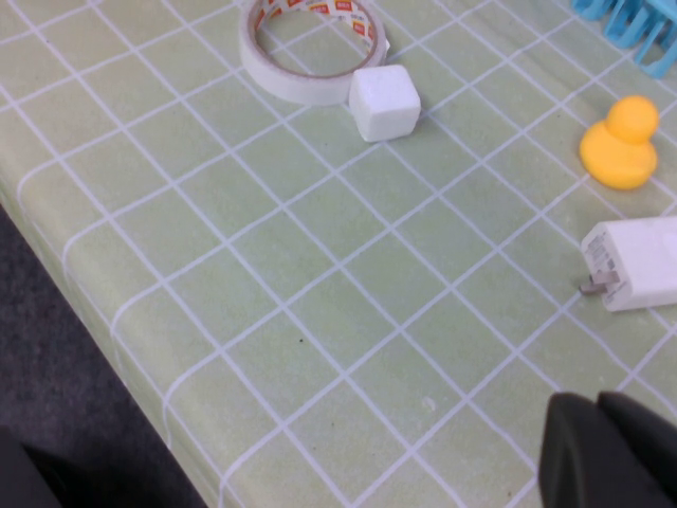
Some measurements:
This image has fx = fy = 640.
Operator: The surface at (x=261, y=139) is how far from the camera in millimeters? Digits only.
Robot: 394
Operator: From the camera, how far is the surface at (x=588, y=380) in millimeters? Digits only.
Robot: 342
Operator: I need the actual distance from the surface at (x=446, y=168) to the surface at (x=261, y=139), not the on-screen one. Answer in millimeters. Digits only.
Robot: 117
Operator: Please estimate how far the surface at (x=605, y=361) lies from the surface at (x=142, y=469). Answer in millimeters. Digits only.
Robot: 894
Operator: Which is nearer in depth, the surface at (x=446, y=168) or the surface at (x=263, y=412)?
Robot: surface at (x=263, y=412)
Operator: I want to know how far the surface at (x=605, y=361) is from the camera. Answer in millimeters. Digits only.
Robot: 349
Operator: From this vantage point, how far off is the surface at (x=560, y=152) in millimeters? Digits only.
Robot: 419
